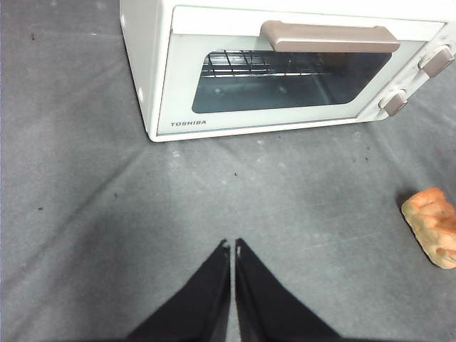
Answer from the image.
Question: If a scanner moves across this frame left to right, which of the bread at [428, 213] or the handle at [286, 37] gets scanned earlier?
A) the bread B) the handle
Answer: B) the handle

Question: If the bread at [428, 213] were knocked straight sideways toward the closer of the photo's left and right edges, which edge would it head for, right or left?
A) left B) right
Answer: B) right

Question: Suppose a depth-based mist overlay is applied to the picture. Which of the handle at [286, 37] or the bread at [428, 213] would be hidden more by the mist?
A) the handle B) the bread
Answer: B) the bread

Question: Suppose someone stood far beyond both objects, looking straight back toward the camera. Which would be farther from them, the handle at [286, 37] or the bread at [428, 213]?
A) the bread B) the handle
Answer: B) the handle

